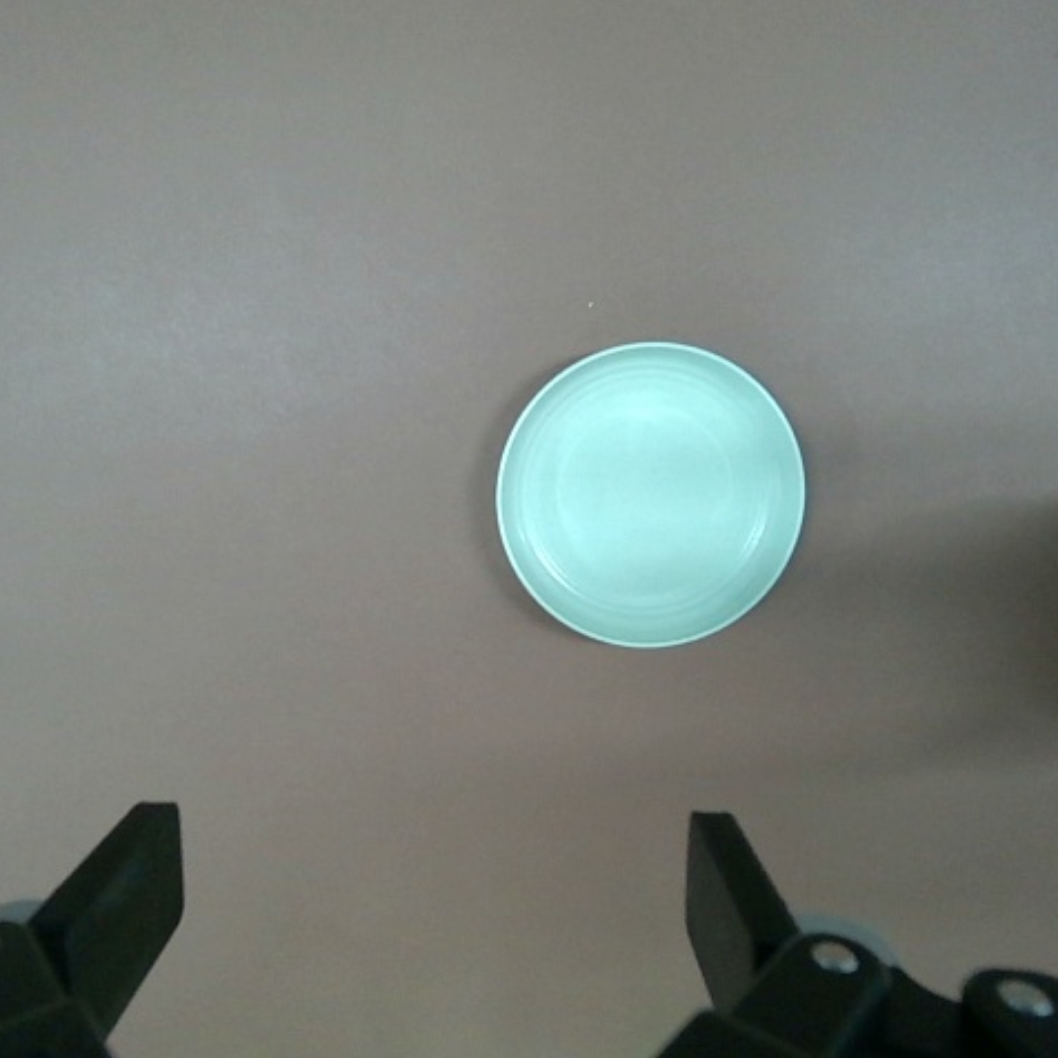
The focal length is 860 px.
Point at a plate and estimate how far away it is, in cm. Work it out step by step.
Position in the image: (652, 463)
Opposite edges: (496, 494), (803, 494)
Size in pixels = 803 - 496 = 307 px
Actual size ~ 18.7 cm
Distance from the camera = focal length * actual size / size in pixels = 860 * 18.7 / 307 = 52.4 cm
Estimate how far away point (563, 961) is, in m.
0.596
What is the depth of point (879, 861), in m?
0.575
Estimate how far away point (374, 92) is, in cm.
51.3
